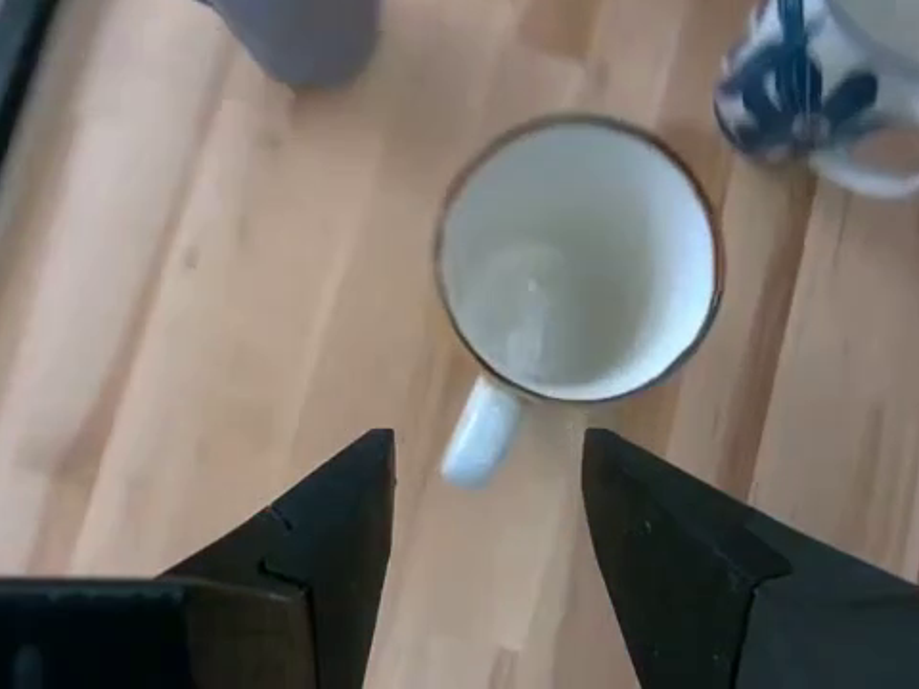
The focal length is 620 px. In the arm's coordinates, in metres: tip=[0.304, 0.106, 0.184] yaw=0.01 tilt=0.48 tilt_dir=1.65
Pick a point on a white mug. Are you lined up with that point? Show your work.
White mug: at (579, 245)
Going straight down, the gripper lands at: (482, 446)
Gap right in the picture ~ 0.034 m
Gap up in the picture ~ 0.069 m
Picture right, in the arm's axes = (cos(yaw), sin(yaw)) = (cos(0.01), sin(0.01)) = (1.000, 0.010)
Picture up, in the arm's axes = (-sin(yaw), cos(yaw)) = (-0.010, 1.000)
Move = gap right * picture right + gap up * picture up = 0.034 * (1.000, 0.010) + 0.069 * (-0.010, 1.000) = (0.033, 0.069) m
New position = tip + move = (0.304, 0.106) + (0.033, 0.069) = (0.337, 0.175) m
Distance to move = sqrt(0.033**2 + 0.069**2) = 0.076 m
Lined up (within 0.02 m)? 0.076 >= 0.02, so no
